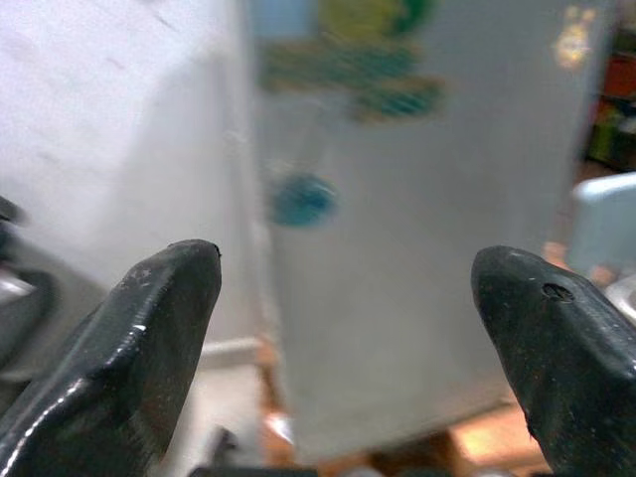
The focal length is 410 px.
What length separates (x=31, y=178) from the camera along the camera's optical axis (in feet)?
2.773

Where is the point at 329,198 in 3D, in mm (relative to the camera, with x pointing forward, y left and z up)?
(471, -6, 46)

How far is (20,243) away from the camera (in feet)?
2.928

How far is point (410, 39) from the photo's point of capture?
1.366ft

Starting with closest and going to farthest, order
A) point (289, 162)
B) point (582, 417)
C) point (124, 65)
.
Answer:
1. point (582, 417)
2. point (289, 162)
3. point (124, 65)

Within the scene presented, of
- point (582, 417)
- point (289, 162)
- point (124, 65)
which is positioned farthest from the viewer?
point (124, 65)

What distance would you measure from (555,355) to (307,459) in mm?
696

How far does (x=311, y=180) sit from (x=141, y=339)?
0.403 m

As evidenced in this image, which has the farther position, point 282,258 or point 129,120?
point 129,120

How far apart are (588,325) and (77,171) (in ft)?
3.261

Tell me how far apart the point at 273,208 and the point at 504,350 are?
388 mm

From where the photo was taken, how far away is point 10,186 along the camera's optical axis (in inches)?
33.12

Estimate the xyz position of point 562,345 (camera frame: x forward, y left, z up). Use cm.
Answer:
(6.7, -4.0, -1.8)

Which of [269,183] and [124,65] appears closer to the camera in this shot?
[269,183]

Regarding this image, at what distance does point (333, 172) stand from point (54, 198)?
2.386 feet

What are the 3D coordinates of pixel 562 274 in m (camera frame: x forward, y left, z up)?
(0.077, -0.045, -0.007)

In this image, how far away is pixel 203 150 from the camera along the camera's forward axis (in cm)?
90.2

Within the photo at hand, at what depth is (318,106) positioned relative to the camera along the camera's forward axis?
0.422 m

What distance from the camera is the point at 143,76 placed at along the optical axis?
82.3cm

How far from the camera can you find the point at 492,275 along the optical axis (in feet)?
0.304

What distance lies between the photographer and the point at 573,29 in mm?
470

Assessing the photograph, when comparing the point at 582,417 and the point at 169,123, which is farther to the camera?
the point at 169,123

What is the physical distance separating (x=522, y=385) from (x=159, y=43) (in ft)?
3.010
